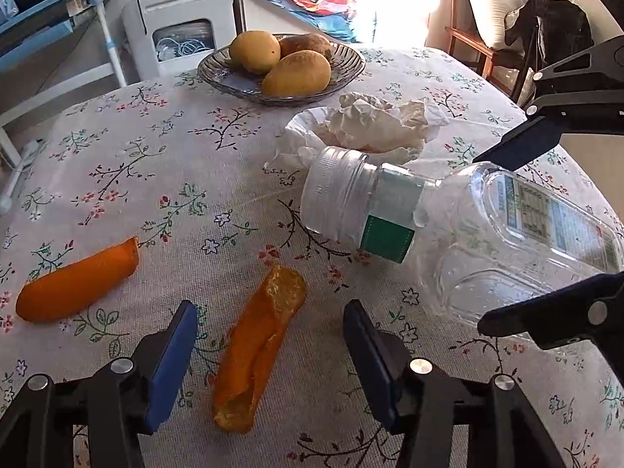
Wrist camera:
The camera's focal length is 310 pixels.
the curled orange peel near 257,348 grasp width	1.9 centimetres
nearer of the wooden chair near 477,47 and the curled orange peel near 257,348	The curled orange peel
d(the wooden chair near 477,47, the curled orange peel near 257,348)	132.9 centimetres
